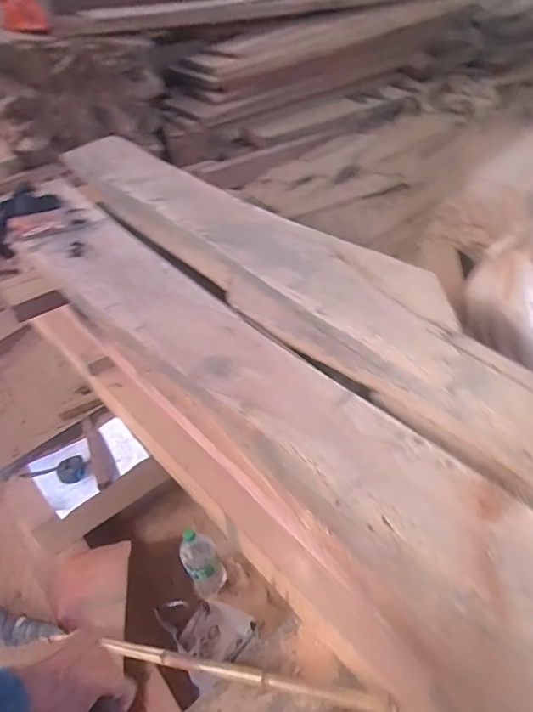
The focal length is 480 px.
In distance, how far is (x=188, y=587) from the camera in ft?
4.567

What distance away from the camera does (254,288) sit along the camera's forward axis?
127.8 centimetres

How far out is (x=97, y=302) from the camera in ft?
4.057

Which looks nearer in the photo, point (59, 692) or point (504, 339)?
point (59, 692)

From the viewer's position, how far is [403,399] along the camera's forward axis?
975 mm

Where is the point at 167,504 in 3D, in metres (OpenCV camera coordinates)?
(-0.323, 0.484, 1.560)

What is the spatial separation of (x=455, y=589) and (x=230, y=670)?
564 mm

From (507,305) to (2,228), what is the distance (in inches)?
64.75

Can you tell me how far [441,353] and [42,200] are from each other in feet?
4.302

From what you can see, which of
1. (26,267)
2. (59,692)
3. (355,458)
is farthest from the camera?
(26,267)

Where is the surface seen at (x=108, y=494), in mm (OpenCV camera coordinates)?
(-455, 399, 1370)

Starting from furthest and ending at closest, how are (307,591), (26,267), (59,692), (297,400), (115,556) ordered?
1. (26,267)
2. (115,556)
3. (307,591)
4. (297,400)
5. (59,692)

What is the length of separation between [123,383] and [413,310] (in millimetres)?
885

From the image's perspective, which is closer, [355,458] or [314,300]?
[355,458]

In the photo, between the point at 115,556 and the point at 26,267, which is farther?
the point at 26,267

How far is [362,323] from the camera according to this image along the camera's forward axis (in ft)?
3.692

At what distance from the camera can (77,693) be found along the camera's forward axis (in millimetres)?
512

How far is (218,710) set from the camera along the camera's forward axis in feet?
3.091

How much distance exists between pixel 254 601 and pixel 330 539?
1.821 feet

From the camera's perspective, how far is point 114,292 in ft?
4.070

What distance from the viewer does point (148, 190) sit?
1.740 metres

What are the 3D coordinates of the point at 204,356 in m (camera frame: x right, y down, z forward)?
(-0.135, 0.001, 1.043)

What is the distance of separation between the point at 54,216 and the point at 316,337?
2.968 feet
